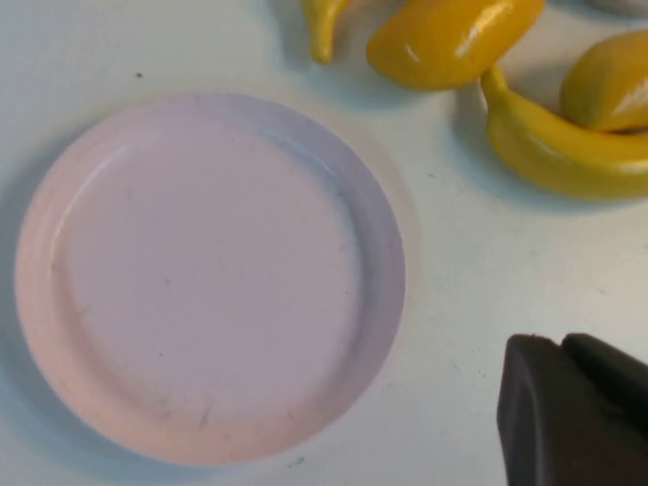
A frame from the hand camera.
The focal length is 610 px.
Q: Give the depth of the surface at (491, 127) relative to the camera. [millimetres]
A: I'd say 357 mm.
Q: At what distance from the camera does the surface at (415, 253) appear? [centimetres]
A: Looks like 33.5 cm.
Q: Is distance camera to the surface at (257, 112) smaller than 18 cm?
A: no
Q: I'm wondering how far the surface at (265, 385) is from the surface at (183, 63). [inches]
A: Straight line: 7.2 in.
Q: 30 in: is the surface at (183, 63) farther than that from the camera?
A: no
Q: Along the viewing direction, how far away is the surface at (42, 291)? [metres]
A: About 0.283 m.
